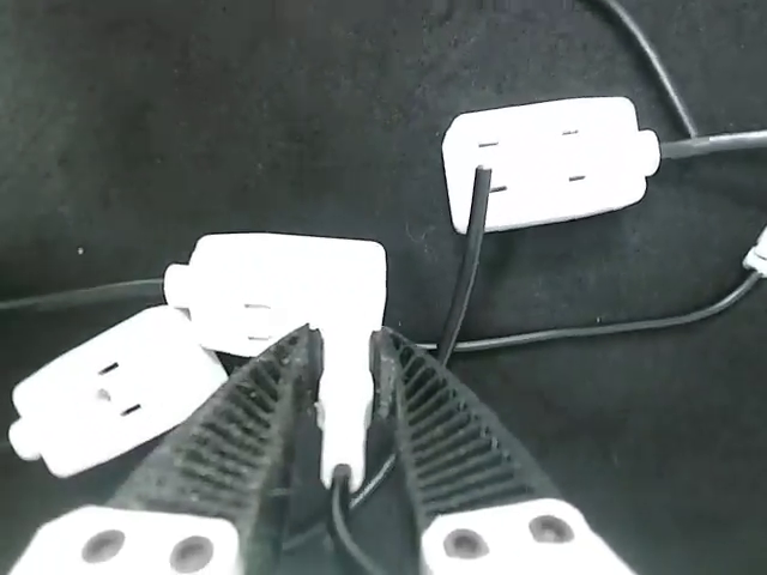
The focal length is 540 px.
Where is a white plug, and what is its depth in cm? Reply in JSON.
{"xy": [126, 386], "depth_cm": 15.5}
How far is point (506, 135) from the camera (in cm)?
14.6
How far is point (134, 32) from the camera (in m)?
0.159
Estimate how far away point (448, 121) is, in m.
0.159
